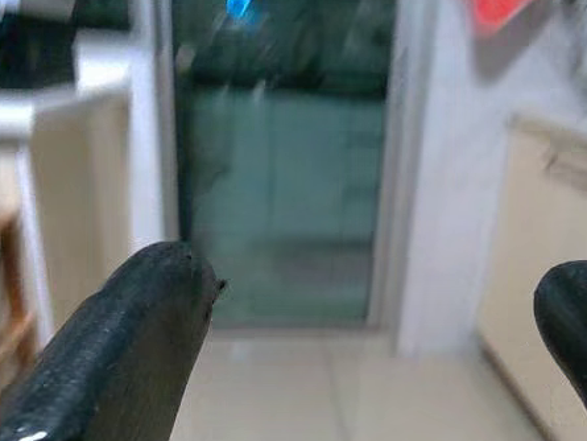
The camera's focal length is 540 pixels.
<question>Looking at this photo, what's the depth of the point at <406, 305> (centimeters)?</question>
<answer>Approximately 132.2 cm.</answer>
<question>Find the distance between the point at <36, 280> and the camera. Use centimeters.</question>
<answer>Approximately 84.7 cm.</answer>
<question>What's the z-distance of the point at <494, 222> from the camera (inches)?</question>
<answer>Approximately 48.7 in.</answer>
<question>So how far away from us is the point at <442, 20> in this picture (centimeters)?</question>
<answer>Approximately 109.2 cm.</answer>
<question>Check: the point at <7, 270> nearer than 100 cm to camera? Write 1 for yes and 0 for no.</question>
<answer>1</answer>
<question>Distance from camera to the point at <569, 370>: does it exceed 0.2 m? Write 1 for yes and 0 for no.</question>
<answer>0</answer>
